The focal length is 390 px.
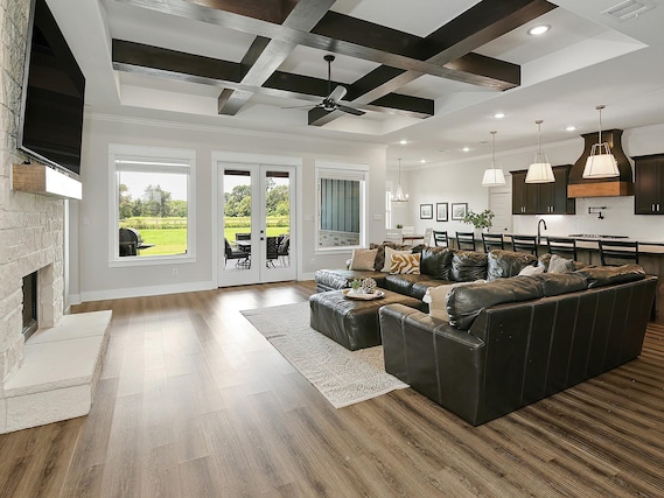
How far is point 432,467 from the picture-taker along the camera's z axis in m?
2.10

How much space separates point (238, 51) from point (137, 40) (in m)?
1.07

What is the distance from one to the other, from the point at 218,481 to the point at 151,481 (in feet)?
1.13

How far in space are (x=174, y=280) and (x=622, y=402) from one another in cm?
635

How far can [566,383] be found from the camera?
295 centimetres

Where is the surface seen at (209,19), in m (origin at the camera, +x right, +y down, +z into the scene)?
(-1.00, -1.88, 3.23)

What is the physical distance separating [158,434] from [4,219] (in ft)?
5.31

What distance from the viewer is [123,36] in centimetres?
422

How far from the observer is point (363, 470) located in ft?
6.85

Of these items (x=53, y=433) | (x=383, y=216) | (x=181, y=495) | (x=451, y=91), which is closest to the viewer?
(x=181, y=495)

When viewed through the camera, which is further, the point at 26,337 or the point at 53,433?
the point at 26,337

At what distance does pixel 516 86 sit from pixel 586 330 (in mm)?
3297

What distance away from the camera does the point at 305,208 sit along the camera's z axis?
7907 mm

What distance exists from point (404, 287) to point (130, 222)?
180 inches

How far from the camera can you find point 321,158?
26.4ft

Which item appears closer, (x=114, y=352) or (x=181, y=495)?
(x=181, y=495)

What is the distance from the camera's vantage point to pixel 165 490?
195cm

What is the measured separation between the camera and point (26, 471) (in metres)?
2.12

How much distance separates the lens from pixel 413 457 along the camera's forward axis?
2.19m

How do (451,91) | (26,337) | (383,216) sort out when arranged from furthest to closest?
1. (383,216)
2. (451,91)
3. (26,337)

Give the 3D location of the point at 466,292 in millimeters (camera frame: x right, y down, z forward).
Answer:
(839, 269, 2439)

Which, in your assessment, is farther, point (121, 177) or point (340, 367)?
point (121, 177)

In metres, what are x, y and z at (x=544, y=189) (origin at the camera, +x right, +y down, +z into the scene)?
(4.67, -1.31, 8.55)
